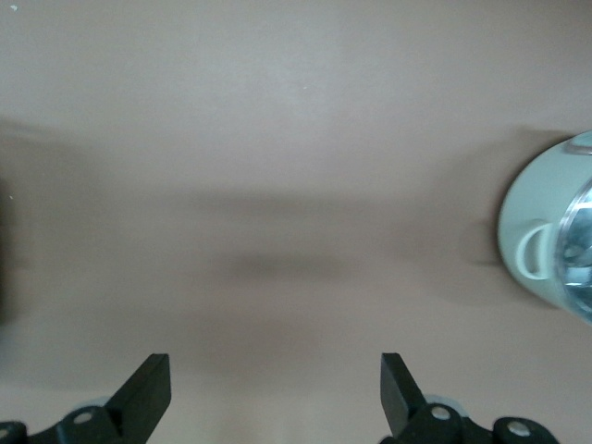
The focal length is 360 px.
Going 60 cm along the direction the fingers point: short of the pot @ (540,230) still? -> nope
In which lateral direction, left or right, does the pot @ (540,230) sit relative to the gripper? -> I'd say right.
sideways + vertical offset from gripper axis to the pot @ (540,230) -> Move the gripper 29.4 cm to the right and 3.4 cm up.
